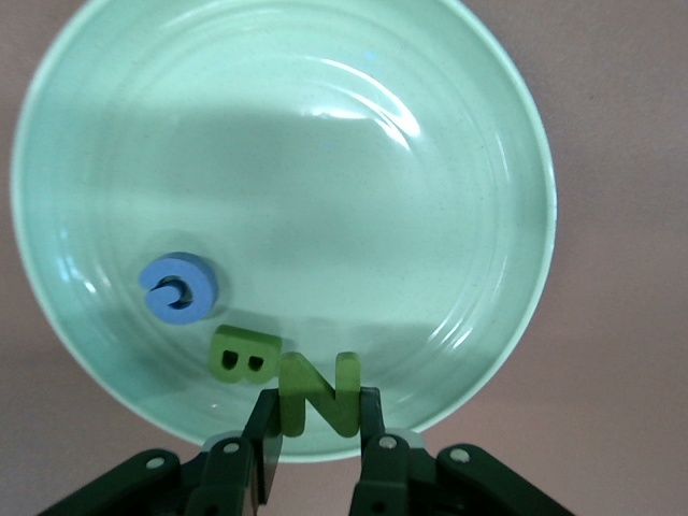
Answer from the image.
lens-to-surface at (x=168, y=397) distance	7 in.
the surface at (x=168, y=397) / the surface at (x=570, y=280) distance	7 in.
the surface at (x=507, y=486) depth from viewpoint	4 in.
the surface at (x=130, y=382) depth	7 in.
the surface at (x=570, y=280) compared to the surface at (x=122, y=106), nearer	The surface at (x=122, y=106).
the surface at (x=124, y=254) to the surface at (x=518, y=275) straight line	6 in.
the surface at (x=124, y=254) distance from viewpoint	7 in.
